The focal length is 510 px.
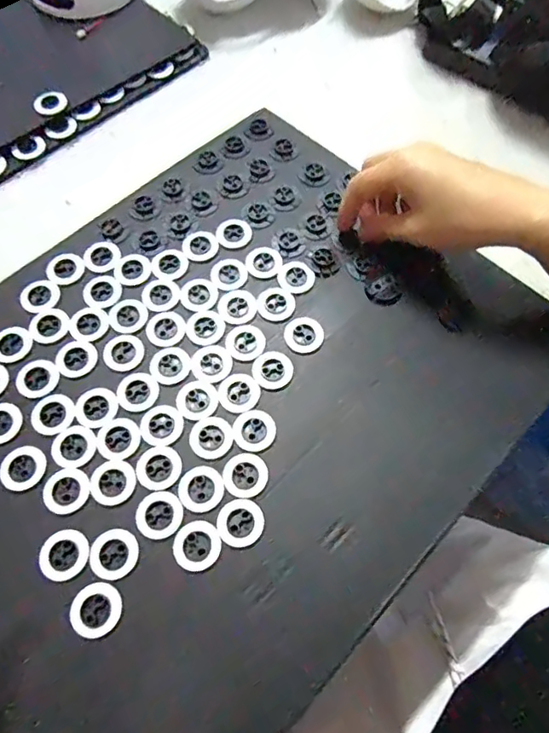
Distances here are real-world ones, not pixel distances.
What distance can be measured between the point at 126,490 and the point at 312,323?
0.172 meters

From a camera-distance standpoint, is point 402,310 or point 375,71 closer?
point 402,310

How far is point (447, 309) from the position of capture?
378 mm

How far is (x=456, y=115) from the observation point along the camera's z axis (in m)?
0.482

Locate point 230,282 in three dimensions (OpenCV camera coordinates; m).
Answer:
(-0.033, -0.065, 0.397)

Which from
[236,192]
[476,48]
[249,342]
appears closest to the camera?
[249,342]

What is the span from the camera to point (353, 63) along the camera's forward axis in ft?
1.708

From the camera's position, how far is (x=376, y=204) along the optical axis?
0.400 metres

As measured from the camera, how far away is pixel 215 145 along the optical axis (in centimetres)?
45.8

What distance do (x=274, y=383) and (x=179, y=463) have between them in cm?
8.4

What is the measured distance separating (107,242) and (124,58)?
0.718 ft

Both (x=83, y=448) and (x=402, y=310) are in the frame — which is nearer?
(x=83, y=448)

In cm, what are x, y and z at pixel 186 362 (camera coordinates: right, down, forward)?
(-6.3, -0.3, 37.2)

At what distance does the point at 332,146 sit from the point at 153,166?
16.9 cm

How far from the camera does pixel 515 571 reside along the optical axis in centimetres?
49.2

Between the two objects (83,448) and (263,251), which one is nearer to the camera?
(83,448)

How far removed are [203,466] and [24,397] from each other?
136 millimetres

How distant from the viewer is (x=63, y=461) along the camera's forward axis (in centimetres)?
34.4

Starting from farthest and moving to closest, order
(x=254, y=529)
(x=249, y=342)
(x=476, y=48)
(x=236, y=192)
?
(x=476, y=48), (x=236, y=192), (x=249, y=342), (x=254, y=529)

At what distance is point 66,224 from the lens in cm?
43.6

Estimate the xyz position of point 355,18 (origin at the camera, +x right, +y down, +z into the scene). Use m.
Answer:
(0.086, -0.367, 0.537)

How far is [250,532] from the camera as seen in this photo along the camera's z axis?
32.1 centimetres

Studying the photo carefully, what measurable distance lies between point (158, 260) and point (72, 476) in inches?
6.82
